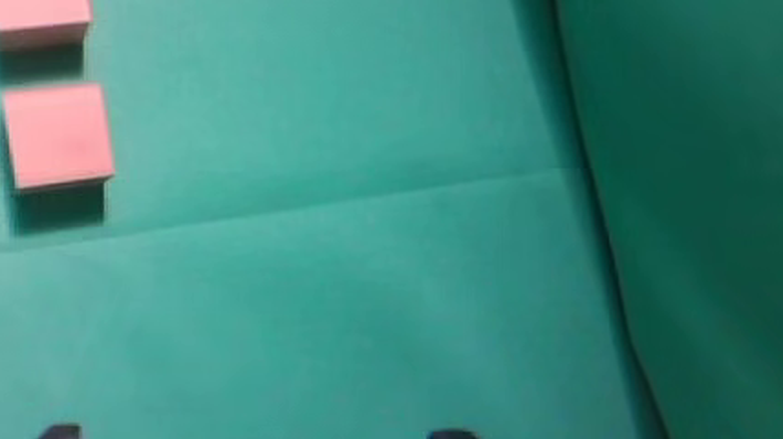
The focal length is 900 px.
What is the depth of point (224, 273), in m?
0.321
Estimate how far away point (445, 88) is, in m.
0.351
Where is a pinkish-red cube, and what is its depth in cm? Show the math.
Location: (57, 123)
Edge pixels: (7, 142), (107, 129)
Span in the image = sqrt((107 - 7)^2 + (142 - 129)^2) = 101 px
Actual span ≈ 3.0 cm
Distance from the camera = focal length * actual span / span in the image = 900 * 3.0 / 101 = 26.7 cm
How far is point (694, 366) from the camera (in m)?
0.335
